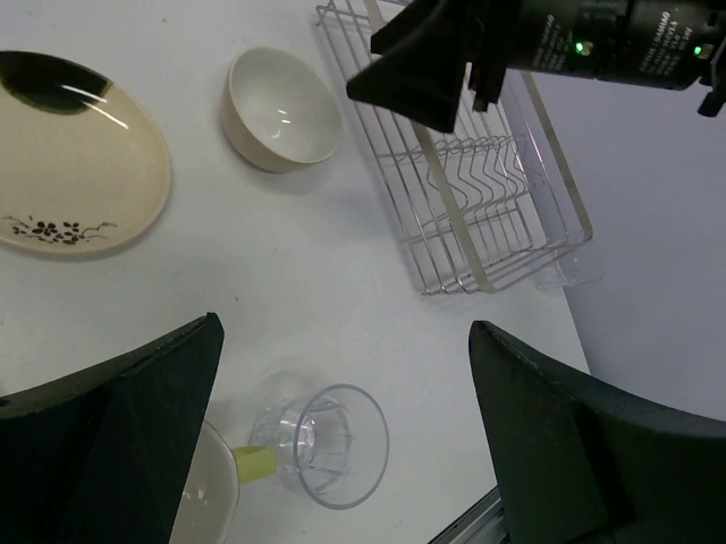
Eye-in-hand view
1. The gripper must shift which way to line up with the bowl at column 280, row 113, left or right?
left
2. The cream plate at column 84, row 155, left or right of the fingertips, and how much? Answer in centimeters. Digits only. Positive means left.
20.7
3. Give the along-axis distance from the fingertip plane to the bowl at column 280, row 113. Answer in centimeters. Digits only.
34.9
4. Teleop check — nudging the hand 30 centimetres forward, would it still be short of the cream plate at column 84, row 155?
no
